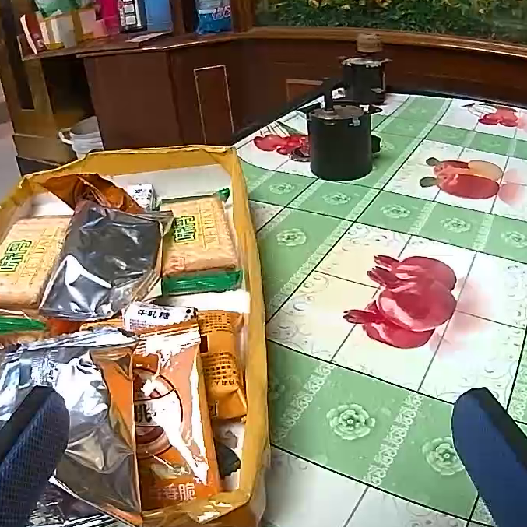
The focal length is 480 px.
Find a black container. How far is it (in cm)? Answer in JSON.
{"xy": [338, 131], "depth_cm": 39.6}
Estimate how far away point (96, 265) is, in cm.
26.0
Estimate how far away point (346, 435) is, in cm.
20.7
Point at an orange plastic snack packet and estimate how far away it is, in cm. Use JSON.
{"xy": [178, 469], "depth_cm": 16.8}
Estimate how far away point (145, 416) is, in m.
0.176
